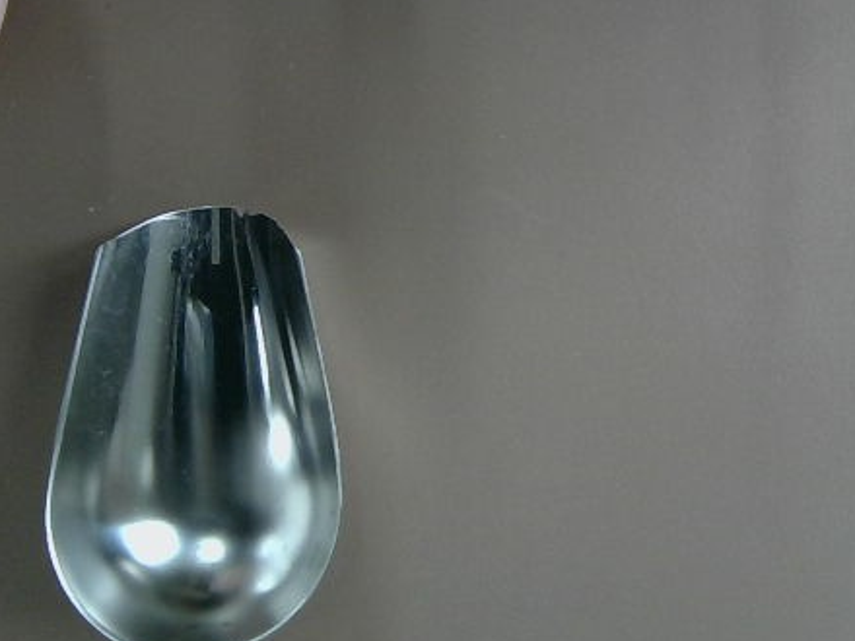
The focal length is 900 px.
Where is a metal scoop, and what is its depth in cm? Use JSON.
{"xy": [197, 478], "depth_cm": 30.4}
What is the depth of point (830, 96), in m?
0.327
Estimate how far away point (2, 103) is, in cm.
31.9
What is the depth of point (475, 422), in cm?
33.5
